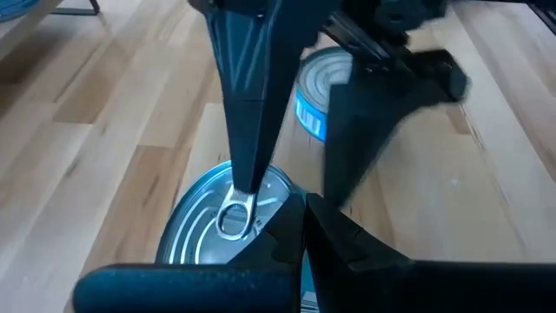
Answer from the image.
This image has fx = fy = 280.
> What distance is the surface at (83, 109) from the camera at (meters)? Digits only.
0.240
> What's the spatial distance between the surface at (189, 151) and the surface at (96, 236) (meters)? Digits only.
0.081
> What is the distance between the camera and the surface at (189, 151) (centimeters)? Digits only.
21.5
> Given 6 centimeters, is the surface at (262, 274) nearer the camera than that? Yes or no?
yes
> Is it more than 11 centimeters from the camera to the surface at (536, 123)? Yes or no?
yes
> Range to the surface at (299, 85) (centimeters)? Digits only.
21.1
